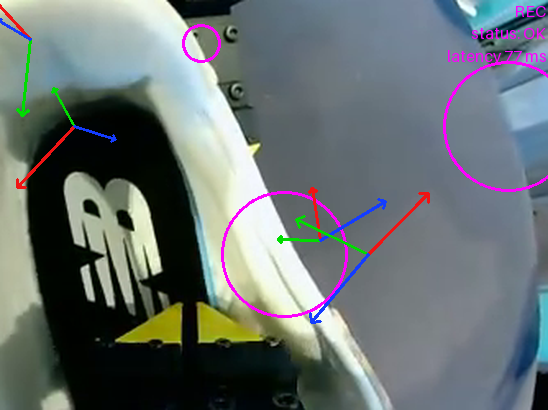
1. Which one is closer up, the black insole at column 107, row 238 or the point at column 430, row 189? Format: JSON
{"value": "black insole at column 107, row 238"}
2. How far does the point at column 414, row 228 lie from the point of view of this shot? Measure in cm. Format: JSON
{"value_cm": 22.5}
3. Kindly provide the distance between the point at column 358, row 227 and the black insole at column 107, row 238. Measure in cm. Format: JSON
{"value_cm": 14.2}
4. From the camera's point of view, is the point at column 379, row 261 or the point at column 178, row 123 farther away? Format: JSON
{"value": "point at column 379, row 261"}
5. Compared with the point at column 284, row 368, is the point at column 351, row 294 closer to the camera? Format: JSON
{"value": false}
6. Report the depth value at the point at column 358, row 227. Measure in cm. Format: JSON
{"value_cm": 20.1}
